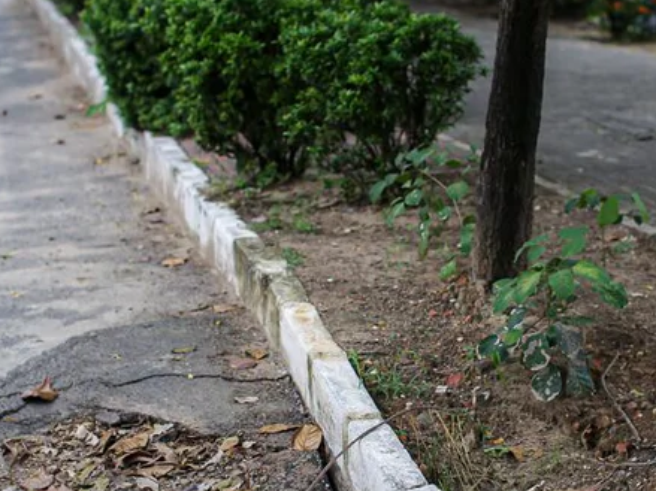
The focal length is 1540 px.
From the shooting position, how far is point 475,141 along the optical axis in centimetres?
1131

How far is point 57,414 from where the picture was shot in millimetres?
6202

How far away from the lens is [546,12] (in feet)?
21.5

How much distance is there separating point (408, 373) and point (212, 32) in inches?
142

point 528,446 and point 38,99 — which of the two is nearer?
point 528,446

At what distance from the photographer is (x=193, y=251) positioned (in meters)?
8.76

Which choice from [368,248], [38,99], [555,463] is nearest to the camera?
[555,463]

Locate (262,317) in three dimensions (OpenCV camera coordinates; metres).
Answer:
(-0.30, 0.33, 7.07)

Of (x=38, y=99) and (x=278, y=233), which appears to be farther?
(x=38, y=99)

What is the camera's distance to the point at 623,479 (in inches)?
199

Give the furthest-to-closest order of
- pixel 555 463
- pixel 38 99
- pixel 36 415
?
pixel 38 99
pixel 36 415
pixel 555 463

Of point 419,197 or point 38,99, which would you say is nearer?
point 419,197

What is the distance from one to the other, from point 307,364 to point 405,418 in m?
0.62

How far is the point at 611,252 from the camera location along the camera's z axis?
7448 mm

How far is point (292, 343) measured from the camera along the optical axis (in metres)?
6.31

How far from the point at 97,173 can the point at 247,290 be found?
14.2 feet

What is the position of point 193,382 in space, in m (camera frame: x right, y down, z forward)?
(-0.56, 0.57, 6.45)

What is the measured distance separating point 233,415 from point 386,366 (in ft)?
2.08

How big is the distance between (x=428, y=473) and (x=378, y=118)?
140 inches

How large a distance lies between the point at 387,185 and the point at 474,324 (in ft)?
6.46

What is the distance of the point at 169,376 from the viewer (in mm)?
6538

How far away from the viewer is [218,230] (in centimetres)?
812

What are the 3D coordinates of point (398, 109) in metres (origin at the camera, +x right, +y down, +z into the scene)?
(0.38, -0.74, 8.37)
